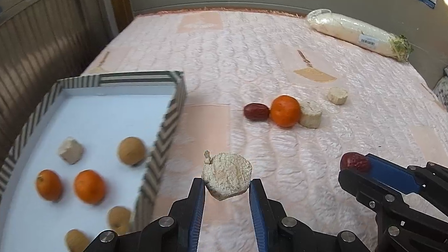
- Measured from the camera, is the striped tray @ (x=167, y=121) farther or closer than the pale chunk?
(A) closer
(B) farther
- B
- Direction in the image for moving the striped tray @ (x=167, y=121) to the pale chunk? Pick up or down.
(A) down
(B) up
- A
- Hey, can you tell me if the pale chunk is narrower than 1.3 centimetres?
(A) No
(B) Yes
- A
